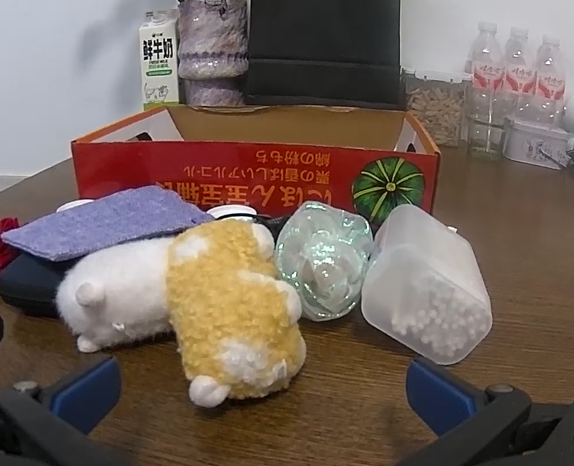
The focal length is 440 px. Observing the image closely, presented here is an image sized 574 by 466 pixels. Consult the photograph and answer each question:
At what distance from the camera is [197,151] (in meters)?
0.361

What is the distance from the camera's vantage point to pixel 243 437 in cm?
17.5

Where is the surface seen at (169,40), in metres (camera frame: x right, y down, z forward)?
(-0.215, -0.362, 0.746)

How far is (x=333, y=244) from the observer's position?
23.2cm

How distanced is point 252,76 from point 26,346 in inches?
23.81

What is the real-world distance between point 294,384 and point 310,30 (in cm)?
61.4

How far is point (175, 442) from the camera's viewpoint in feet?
0.557

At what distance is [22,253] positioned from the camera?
26.3 cm

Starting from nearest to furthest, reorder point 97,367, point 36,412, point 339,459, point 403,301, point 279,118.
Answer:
point 36,412, point 97,367, point 339,459, point 403,301, point 279,118

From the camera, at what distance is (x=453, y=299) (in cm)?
20.1

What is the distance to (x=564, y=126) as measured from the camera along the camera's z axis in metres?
0.659

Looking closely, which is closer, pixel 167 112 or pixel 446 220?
pixel 446 220

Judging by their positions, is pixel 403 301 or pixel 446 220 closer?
pixel 403 301

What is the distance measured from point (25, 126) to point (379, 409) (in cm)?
118.4

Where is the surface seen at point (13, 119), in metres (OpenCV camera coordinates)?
(-0.752, -0.327, 1.022)

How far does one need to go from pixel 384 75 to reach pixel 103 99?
646mm

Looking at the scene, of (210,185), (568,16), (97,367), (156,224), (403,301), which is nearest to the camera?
(97,367)

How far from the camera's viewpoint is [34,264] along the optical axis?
25.3 cm

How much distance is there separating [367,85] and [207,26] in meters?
0.289

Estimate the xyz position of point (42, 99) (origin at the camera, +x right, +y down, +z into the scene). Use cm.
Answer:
(-62.7, -35.6, 97.3)

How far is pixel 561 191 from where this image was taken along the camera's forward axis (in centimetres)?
50.8

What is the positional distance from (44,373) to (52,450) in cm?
17.6

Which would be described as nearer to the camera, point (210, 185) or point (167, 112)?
point (210, 185)
